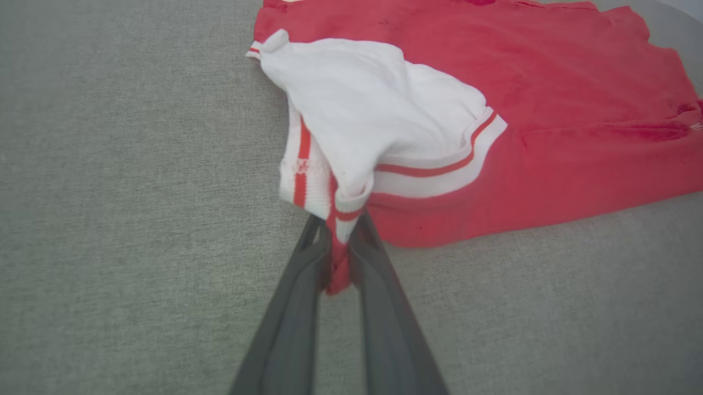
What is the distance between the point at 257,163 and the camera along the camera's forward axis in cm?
16.4

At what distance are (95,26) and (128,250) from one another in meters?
0.205

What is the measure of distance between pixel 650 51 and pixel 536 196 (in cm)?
28.1

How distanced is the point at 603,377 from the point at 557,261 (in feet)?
0.228

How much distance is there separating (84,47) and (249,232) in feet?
0.684

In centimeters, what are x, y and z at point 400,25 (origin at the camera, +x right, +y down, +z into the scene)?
(4.1, -14.2, 23.3)

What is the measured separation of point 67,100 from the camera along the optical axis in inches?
6.79

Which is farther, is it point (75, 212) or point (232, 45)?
point (232, 45)

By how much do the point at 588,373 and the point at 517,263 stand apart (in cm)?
7.2

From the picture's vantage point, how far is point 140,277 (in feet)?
0.439

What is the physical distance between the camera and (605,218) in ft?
0.589

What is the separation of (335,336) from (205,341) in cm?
6.3

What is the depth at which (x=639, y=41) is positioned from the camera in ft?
0.937

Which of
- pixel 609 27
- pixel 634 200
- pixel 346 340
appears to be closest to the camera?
pixel 346 340

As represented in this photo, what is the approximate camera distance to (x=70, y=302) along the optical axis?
12.6 centimetres

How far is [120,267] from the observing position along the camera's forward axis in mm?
134

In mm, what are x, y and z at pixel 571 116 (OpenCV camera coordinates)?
(173, -57, 209)

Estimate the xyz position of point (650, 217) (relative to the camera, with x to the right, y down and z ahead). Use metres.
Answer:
(0.216, 0.022, 0.185)

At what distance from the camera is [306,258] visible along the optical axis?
7.5 cm

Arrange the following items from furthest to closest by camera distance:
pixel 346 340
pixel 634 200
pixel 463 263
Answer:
pixel 634 200, pixel 463 263, pixel 346 340

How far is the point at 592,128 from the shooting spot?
0.666 ft

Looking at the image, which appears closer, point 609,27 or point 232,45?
point 232,45

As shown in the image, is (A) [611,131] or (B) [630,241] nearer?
(B) [630,241]
